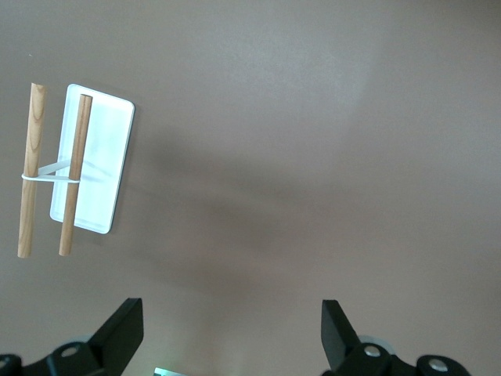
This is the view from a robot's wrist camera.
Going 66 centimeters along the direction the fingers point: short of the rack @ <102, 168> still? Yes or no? no
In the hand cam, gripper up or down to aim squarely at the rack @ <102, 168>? up
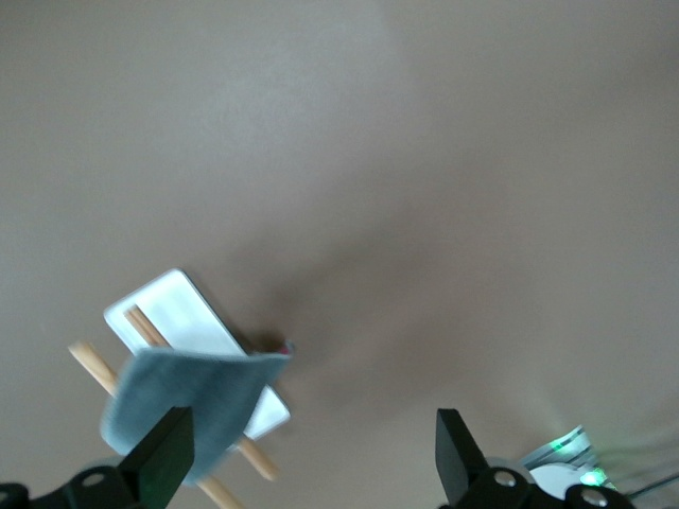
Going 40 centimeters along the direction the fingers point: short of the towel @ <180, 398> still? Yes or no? no
